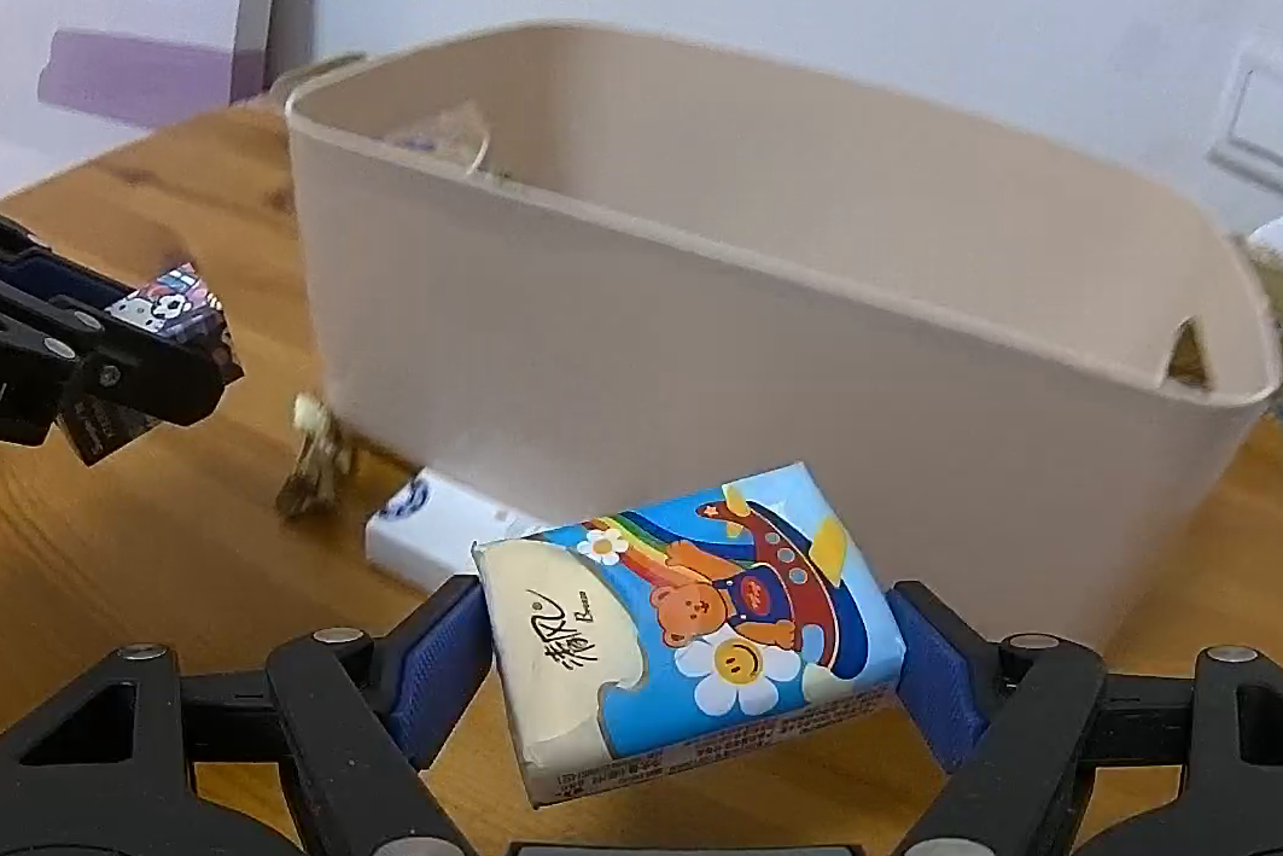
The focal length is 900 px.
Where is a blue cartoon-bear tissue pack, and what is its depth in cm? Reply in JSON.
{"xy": [713, 623], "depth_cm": 12.7}
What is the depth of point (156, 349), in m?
0.172
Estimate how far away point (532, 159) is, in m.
0.401
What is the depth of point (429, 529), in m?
0.258
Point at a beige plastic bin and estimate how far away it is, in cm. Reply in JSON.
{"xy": [728, 263], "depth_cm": 19.1}
